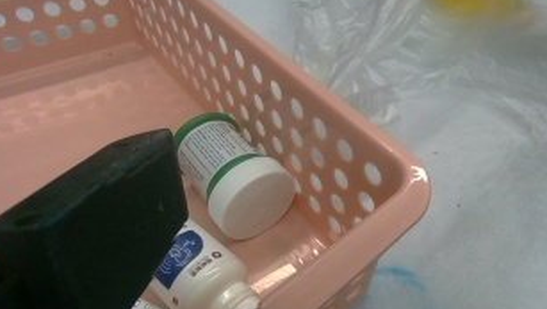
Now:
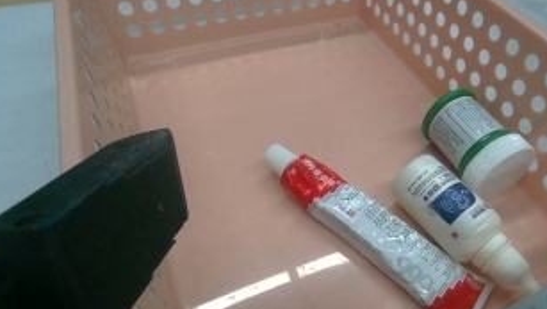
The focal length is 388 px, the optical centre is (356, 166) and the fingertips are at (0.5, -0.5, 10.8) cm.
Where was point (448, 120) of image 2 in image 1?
[187, 153]
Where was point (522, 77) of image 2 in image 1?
[258, 93]
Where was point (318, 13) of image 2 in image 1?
[77, 44]
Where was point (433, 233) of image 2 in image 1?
[163, 299]
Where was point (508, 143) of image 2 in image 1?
[246, 171]
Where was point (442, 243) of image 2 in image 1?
out of view
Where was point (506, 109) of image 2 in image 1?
[260, 128]
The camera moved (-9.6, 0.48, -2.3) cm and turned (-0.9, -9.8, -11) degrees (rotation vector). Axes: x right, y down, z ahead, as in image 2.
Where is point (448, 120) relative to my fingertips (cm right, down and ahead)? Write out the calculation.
In image 1: (187, 153)
Lens distortion: small
Corrected for the turn = (187, 153) rotated by (0.9, 9.8, 11) degrees = (266, 124)
Parallax in x = 266 - 448 = -182 px
Pixels from centre = 266 - 356 = -90 px
Depth = (focal length * move right - pixels from centre * move ahead) / parallax = (388 * (-9.6) - (-90) * (-2.3)) / (-182) = (-3724.8 - 207) / (-182) = -3931.8 / (-182) = 21.6 cm
Right of the camera = (x - centre x) * depth / focal length = (448 - 356) * 21.6 / 388 = 5.1 cm
Down from the camera = (y - centre y) * depth / focal length = (120 - 166) * 21.6 / 388 = -2.6 cm
From the fingertips = (right, down, depth) - fingertips = (5.1, -2.6, 21.6) - (0.5, -0.5, 10.8) = (4.6, -2.1, 10.8) cm
If I closed now, would that point be between the fingertips? no
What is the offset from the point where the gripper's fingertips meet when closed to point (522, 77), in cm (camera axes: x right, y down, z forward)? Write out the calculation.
In image 1: (258, 93)
Lens distortion: small
Corrected for the turn = (258, 93) rotated by (0.9, 9.8, 11) degrees = (342, 78)
Parallax in x = 342 - 522 = -180 px
Pixels from centre = 342 - 356 = -14 px
Depth = (focal length * move right - pixels from centre * move ahead) / parallax = (388 * (-9.6) - (-14) * (-2.3)) / (-180) = (-3724.8 - 32.2) / (-180) = -3757 / (-180) = 20.9 cm
Right of the camera = (x - centre x) * depth / focal length = (522 - 356) * 20.9 / 388 = 8.9 cm
Down from the camera = (y - centre y) * depth / focal length = (77 - 166) * 20.9 / 388 = -4.8 cm
From the fingertips = (right, down, depth) - fingertips = (8.9, -4.8, 20.9) - (0.5, -0.5, 10.8) = (8.4, -4.3, 10.1) cm
If I closed now, would that point be between the fingertips? no
